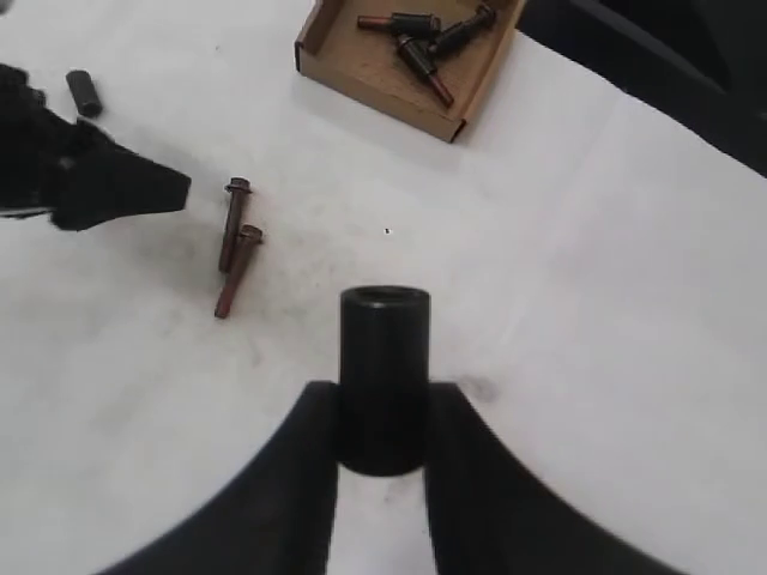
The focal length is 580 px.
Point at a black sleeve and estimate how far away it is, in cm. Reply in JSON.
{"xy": [384, 361], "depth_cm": 11.0}
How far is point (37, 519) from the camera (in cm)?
39.8
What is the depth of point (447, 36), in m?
0.518
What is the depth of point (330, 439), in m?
0.096
